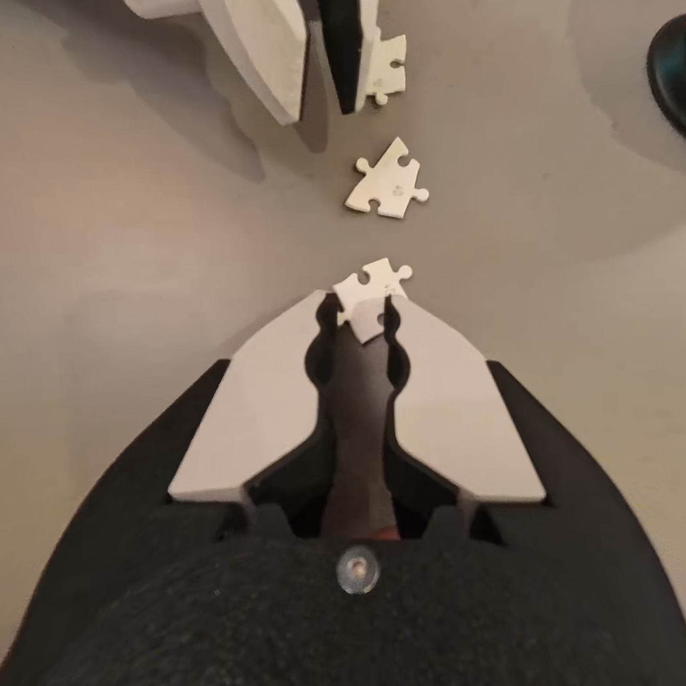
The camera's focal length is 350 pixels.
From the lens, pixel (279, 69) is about 9.4 centimetres away.
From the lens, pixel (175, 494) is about 6.5 centimetres away.
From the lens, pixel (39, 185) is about 14.4 centimetres away.
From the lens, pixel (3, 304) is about 13.7 centimetres away.
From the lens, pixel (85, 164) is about 14.6 centimetres away.
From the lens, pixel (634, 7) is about 17.5 centimetres away.
